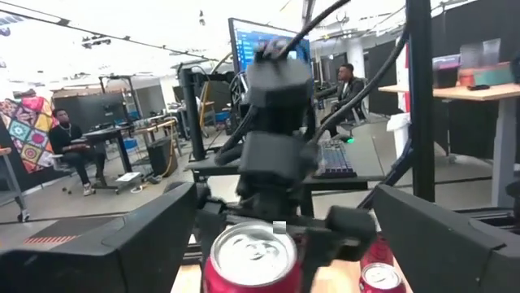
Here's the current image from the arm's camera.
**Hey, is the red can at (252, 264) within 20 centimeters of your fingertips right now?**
yes

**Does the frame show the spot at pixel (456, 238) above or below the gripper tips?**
below

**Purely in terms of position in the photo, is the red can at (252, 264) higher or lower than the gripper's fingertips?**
lower

